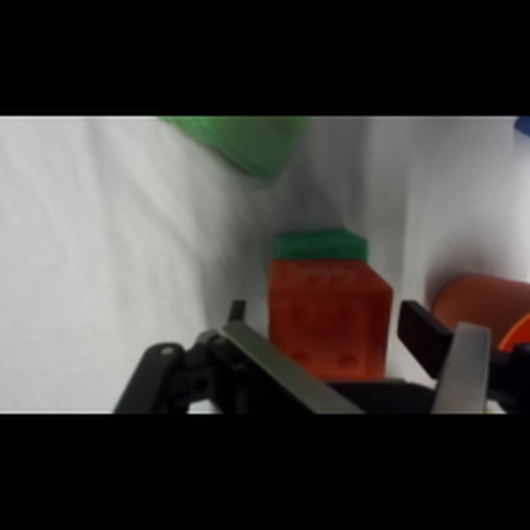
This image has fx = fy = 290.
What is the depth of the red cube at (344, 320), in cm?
12.7
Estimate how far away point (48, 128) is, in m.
0.20
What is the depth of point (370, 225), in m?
0.22
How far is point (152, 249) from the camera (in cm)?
22.7
